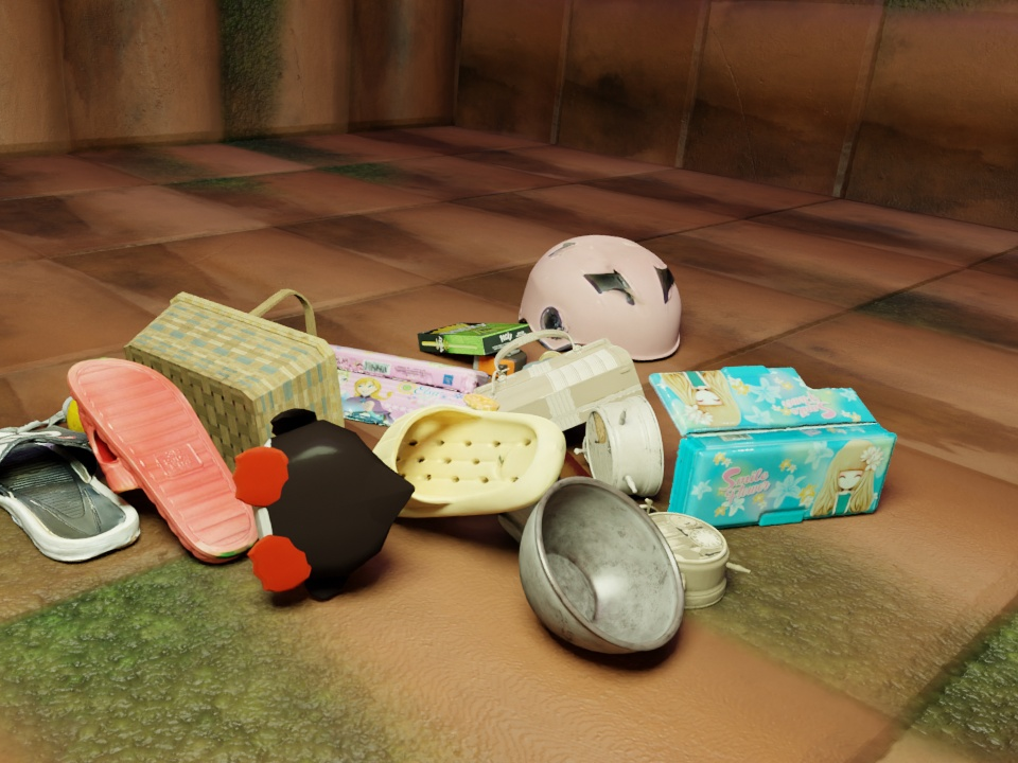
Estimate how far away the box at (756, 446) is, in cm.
96.7
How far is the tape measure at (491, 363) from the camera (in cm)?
130.5
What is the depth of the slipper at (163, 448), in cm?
90.7
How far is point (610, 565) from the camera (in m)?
0.74
